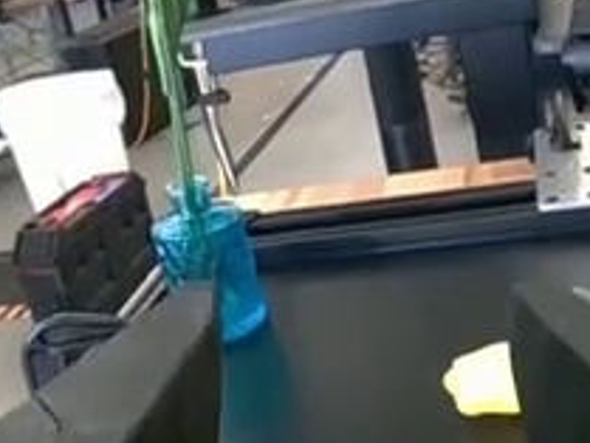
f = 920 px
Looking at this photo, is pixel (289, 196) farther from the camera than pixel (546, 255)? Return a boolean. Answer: true
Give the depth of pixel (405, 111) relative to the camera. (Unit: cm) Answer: 240.4 centimeters
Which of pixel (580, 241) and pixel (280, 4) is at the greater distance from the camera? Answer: pixel (280, 4)
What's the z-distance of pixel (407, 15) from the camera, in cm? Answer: 100.0 centimeters
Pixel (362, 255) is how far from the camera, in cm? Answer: 71.3 centimeters
